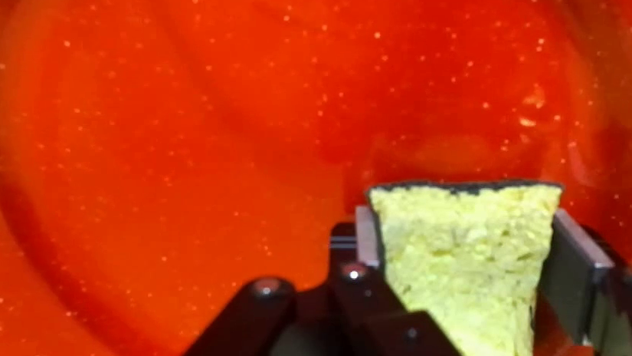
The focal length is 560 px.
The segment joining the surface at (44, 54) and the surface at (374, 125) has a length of ten centimetres.
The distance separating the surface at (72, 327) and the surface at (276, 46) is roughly twelve centimetres.
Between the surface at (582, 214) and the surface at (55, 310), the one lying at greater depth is the surface at (55, 310).
